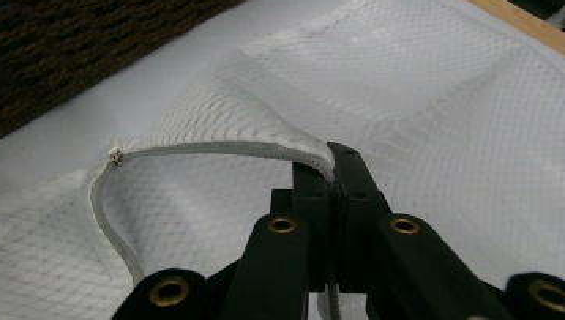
Next: depth of pixel (254,82) minus depth of pixel (442,251). Use cm.
=> 18.6
Next: depth of pixel (187,16) minus depth of pixel (381,221). Use cm.
=> 18.7
Next: depth of pixel (480,66) minus depth of pixel (357,204). Use cm.
=> 18.0
How far away from the viewer does pixel (319,84) sit in cm?
=> 24.8
Next, the distance between pixel (381,221) and pixel (254,82). Use cm.
=> 19.3
Distance of pixel (442,251) relative to pixel (480,66) in cm?
=> 24.6
